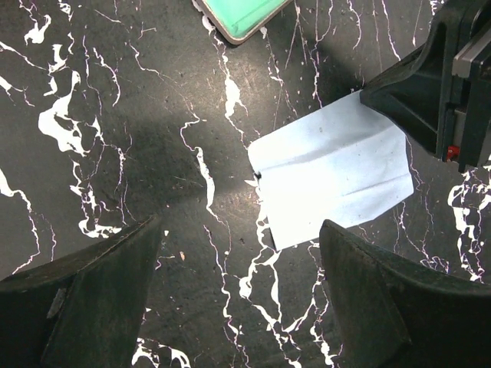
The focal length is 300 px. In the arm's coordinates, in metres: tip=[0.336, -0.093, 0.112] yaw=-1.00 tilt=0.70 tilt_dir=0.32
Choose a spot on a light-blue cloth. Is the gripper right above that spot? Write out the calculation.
Light-blue cloth: at (333, 165)
Where the gripper would land: (213, 186)
Gap right in the picture ≈ 0.102 m
Gap up in the picture ≈ 0.015 m
Picture right, in the arm's axes = (cos(yaw), sin(yaw)) = (cos(-1.00), sin(-1.00)) = (0.540, -0.841)
Picture up, in the arm's axes = (-sin(yaw), cos(yaw)) = (0.841, 0.540)
Move = gap right × picture right + gap up × picture up = 0.102 × (0.540, -0.841) + 0.015 × (0.841, 0.540) = (0.068, -0.078) m
New position = tip + move = (0.336, -0.093) + (0.068, -0.078) = (0.404, -0.171) m
Length of the move = √(0.068² + (-0.078)²) = 0.103 m
Lined up (within 0.02 m)? 0.103 ≥ 0.02, so no
